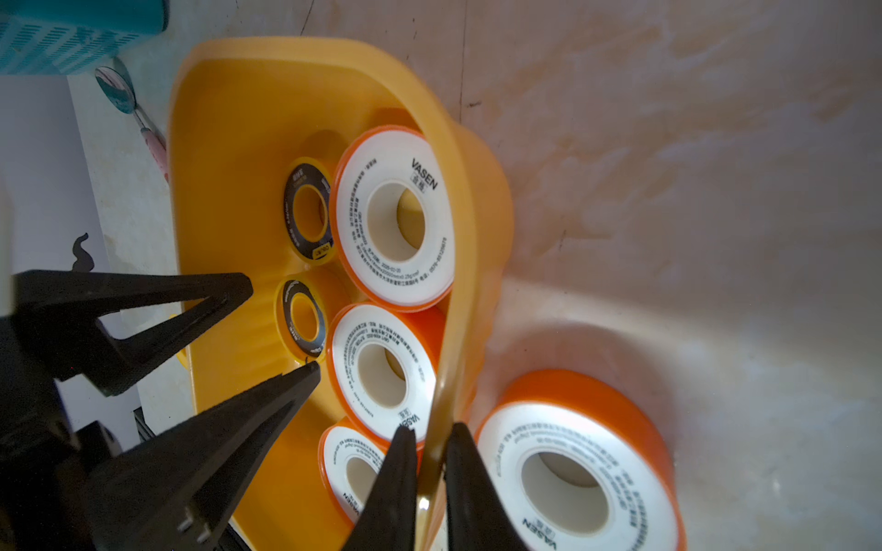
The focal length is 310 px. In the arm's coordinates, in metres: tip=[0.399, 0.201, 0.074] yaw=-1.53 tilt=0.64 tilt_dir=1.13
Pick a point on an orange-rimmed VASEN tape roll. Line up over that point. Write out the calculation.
Orange-rimmed VASEN tape roll: pixel (384, 345)
Spot straight below the gripper: (433, 442)
Gap right in the picture: about -0.052 m
Gap up in the picture: about 0.005 m
Picture right, in the arm's axes = (cos(yaw), sin(yaw)) = (cos(-1.53), sin(-1.53)) = (0.041, -0.999)
Picture up, in the arm's axes = (-sin(yaw), cos(yaw)) = (0.999, 0.041)
Move = gap right * picture right + gap up * picture up = -0.052 * (0.041, -0.999) + 0.005 * (0.999, 0.041) = (0.003, 0.052) m
Target = tip + move = (0.399, 0.201) + (0.003, 0.052) = (0.402, 0.253) m
Length of the move = sqrt(0.003^2 + 0.052^2) = 0.052 m
Lined up before the move (within 0.02 m)? 0.052 >= 0.02, so no
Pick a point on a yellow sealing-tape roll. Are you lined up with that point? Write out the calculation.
Yellow sealing-tape roll: pixel (310, 295)
Spot straight below the gripper: (433, 442)
Gap right in the picture: about -0.112 m
Gap up in the picture: about 0.018 m
Picture right, in the arm's axes = (cos(yaw), sin(yaw)) = (cos(-1.53), sin(-1.53)) = (0.041, -0.999)
Picture up, in the arm's axes = (-sin(yaw), cos(yaw)) = (0.999, 0.041)
Move = gap right * picture right + gap up * picture up = -0.112 * (0.041, -0.999) + 0.018 * (0.999, 0.041) = (0.013, 0.113) m
Target = tip + move = (0.399, 0.201) + (0.013, 0.113) = (0.412, 0.314) m
Length of the move = sqrt(0.013^2 + 0.113^2) = 0.114 m
Lined up (within 0.02 m)? 0.114 >= 0.02, so no
